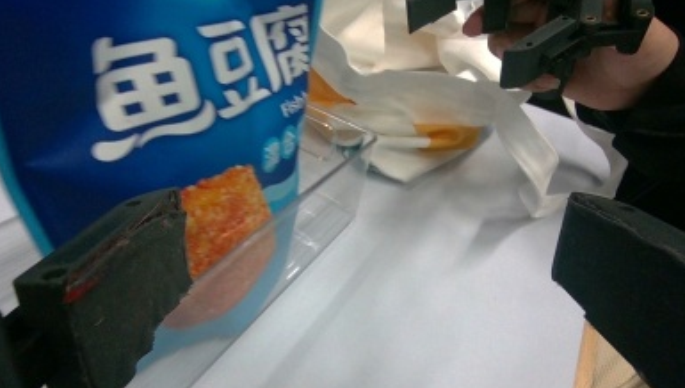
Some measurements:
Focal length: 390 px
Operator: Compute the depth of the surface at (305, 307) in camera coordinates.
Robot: Looks like 24.6 centimeters.
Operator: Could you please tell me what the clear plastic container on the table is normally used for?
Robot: It is normally used for holding and organising items while keeping them visible.
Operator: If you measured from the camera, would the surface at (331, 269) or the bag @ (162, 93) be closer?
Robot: It looks like the bag @ (162, 93) is nearer.
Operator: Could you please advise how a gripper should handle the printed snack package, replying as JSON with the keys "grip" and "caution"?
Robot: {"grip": "Close the jaws gently on opposite sides of the package and lift it straight up.", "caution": "Avoid squeezing hard, as the flexible packaging could crumple or tear."}
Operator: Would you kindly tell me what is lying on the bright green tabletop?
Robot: The tabletop is actually white rather than green, and a clear plastic container and a white and orange bag are among the things on it.
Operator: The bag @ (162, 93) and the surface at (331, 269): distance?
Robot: Around 17.2 centimeters.
